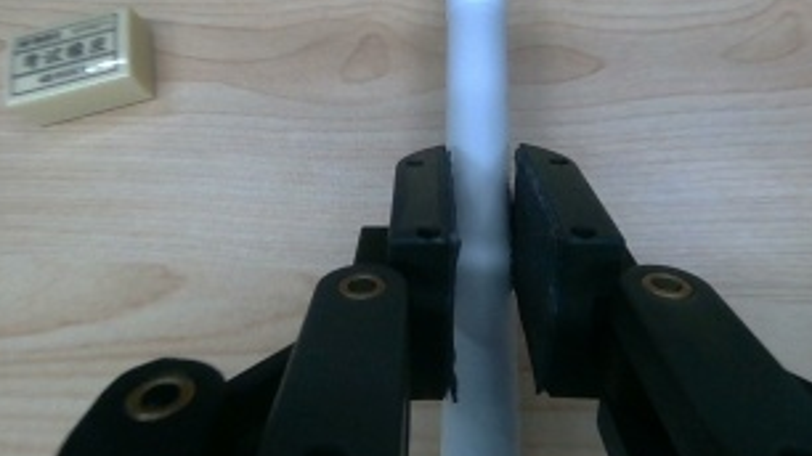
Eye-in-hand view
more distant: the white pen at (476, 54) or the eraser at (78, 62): eraser
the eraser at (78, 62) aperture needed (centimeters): 2.3
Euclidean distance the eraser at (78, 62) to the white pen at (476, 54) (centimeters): 10.1
